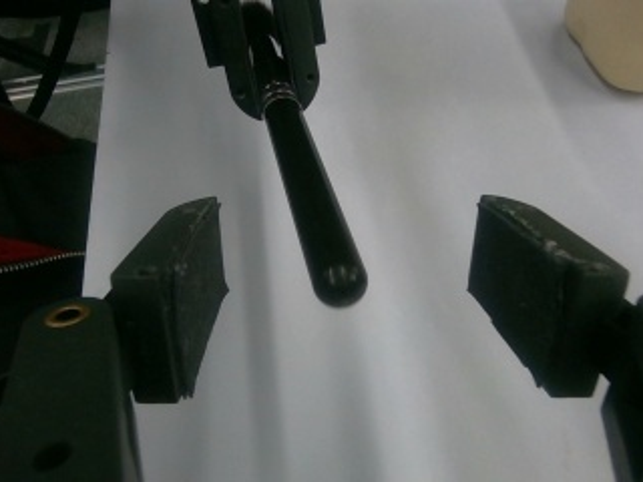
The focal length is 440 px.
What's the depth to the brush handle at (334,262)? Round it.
9 centimetres or so.
